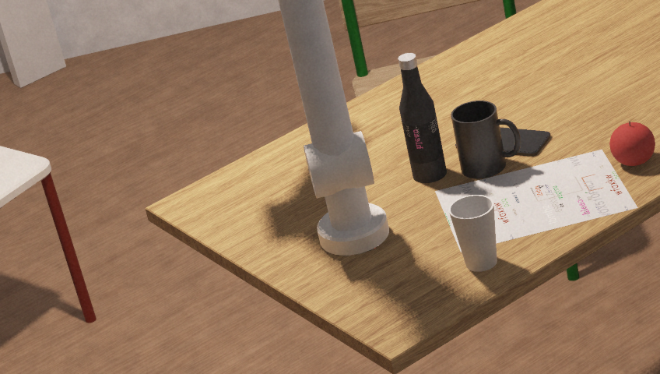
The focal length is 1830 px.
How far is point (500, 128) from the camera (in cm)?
326.6
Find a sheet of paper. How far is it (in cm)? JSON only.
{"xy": [547, 195], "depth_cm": 305.2}
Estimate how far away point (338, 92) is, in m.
2.921
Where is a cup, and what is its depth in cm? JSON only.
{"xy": [475, 231], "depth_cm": 284.8}
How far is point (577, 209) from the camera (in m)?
2.998
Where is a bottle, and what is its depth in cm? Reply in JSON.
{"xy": [419, 125], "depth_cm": 310.9}
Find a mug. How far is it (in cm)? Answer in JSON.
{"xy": [481, 139], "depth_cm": 310.5}
